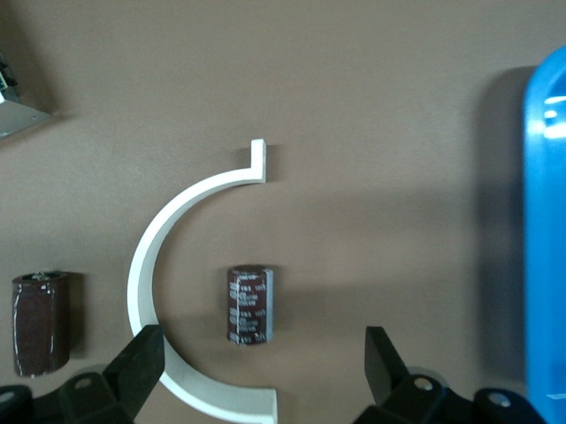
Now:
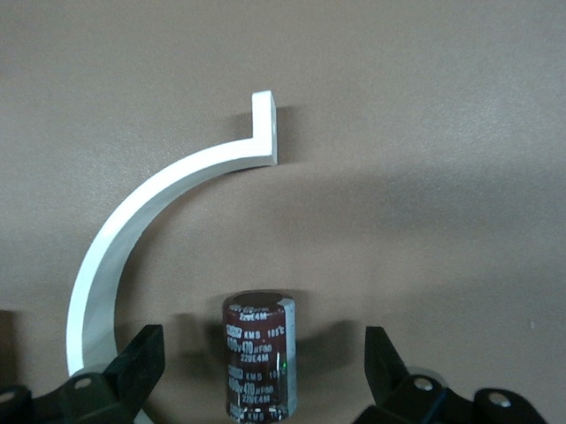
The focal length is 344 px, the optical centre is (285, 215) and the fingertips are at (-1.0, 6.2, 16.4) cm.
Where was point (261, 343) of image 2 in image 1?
[251, 294]
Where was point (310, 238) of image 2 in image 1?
[285, 232]
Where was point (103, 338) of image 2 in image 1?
[147, 295]
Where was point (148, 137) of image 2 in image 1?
[180, 160]
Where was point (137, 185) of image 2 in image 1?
[172, 192]
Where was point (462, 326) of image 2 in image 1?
[383, 293]
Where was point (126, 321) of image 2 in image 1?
[160, 283]
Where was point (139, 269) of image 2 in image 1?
[171, 248]
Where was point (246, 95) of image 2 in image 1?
[247, 136]
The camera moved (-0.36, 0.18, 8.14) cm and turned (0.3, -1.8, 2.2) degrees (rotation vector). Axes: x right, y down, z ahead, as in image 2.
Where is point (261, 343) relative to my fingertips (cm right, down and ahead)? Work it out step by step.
Same point in image 1: (251, 294)
Lens distortion: small
With the camera's turn undone = (251, 294) rotated by (-0.3, 1.8, -2.2) degrees = (265, 297)
Disparity in y = 297 - 343 = -46 px
Pixels from centre = 297 - 215 = 82 px
Depth = (focal length * move down - pixels from centre * move ahead) / disparity = (344 * 0.18 - 82 * 8.14) / (-46) = (61.92 - 667.48) / (-46) = -605.56 / (-46) = 13.2 cm
Right of the camera = (x - centre x) * depth / focal length = (261 - 285) * 13.2 / 344 = -0.9 cm
Down from the camera = (y - centre y) * depth / focal length = (343 - 215) * 13.2 / 344 = 4.9 cm
Offset = (right, down, depth) - fingertips = (-0.9, 4.9, 13.2) - (-1.0, 6.2, 16.4) = (0.1, -1.3, -3.2) cm
Is that point where the fingertips would close? maybe
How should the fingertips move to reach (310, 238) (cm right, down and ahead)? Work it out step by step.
Same point in image 1: (285, 232)
Lens distortion: small
With the camera's turn undone = (285, 232) rotated by (-0.3, 1.8, -2.2) degrees = (296, 234)
Disparity in x = 296 - 310 = -14 px
Pixels from centre = 296 - 285 = 11 px
Depth = (focal length * move right - pixels from centre * move ahead) / disparity = (344 * (-0.36) - 11 * 8.14) / (-14) = (-123.84 - 89.54) / (-14) = -213.38 / (-14) = 15.2 cm
Right of the camera = (x - centre x) * depth / focal length = (310 - 285) * 15.2 / 344 = 1.1 cm
Down from the camera = (y - centre y) * depth / focal length = (238 - 215) * 15.2 / 344 = 1.0 cm
Offset = (right, down, depth) - fingertips = (1.1, 1.0, 15.2) - (-1.0, 6.2, 16.4) = (2.1, -5.2, -1.2) cm
Is that point where the fingertips would close? no
